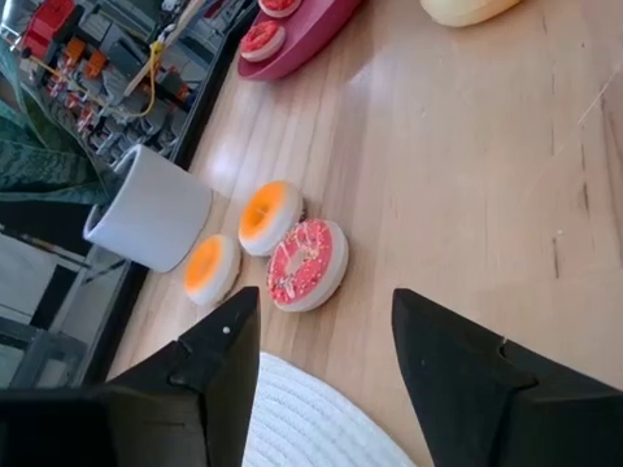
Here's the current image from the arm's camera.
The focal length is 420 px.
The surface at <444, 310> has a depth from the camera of 9 cm.
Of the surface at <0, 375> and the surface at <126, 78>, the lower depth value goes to the surface at <0, 375>.
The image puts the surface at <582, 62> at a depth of 16 cm.
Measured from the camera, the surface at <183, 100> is 296 cm away.
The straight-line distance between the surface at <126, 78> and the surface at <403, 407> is 287 cm.
